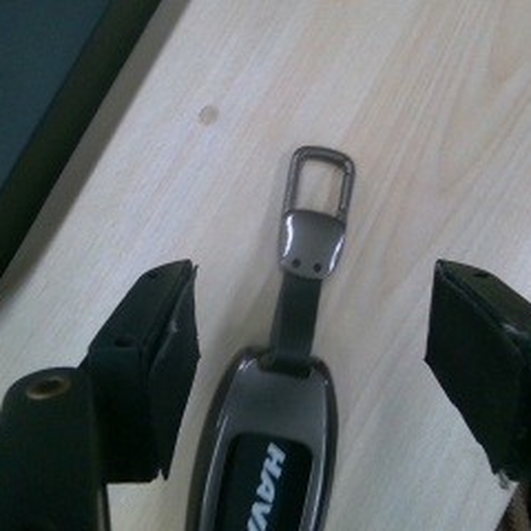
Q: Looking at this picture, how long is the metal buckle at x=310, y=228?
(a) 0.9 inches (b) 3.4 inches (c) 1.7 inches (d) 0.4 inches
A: (c) 1.7 inches
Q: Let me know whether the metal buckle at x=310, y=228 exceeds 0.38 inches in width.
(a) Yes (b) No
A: (a) Yes
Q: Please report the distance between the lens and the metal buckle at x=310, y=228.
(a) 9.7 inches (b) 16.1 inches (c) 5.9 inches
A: (c) 5.9 inches
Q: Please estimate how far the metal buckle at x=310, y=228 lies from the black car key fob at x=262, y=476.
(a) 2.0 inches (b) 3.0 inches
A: (b) 3.0 inches
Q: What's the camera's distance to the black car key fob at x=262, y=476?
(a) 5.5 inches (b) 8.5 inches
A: (a) 5.5 inches
